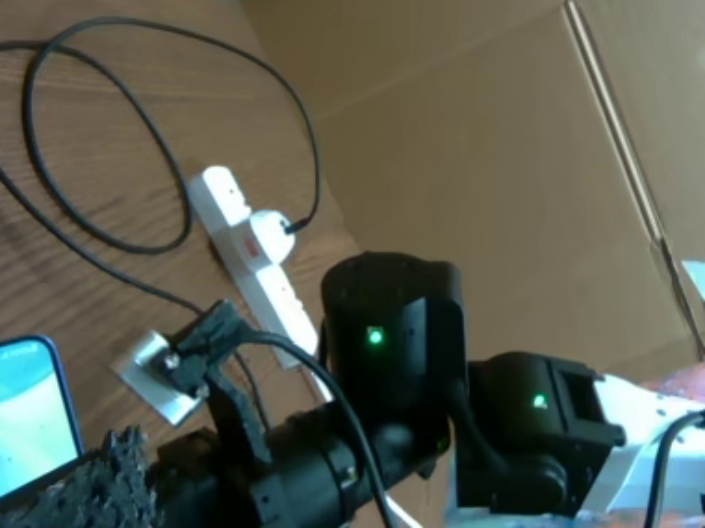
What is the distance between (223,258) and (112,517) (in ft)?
1.627

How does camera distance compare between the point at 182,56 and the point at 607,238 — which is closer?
the point at 182,56

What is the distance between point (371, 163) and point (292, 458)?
705mm

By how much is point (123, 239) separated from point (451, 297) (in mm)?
291

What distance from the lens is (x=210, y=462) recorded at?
10.99 inches

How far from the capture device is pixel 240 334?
0.284 metres

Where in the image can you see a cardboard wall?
[583,113]

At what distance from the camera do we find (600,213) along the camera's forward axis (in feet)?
2.878

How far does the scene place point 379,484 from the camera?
293mm

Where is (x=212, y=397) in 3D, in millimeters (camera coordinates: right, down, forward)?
(-60, 59, 276)

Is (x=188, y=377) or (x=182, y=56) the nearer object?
(x=188, y=377)

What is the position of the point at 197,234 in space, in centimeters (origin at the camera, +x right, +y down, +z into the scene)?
(-13.7, -2.7, 56.7)

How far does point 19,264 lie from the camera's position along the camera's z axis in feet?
1.253

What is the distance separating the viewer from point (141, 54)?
60.6 centimetres

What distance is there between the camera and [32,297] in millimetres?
380

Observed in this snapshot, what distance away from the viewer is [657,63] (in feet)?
2.640

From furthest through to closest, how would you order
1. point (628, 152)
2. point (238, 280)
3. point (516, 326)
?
1. point (516, 326)
2. point (628, 152)
3. point (238, 280)

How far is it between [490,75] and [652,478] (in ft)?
2.270
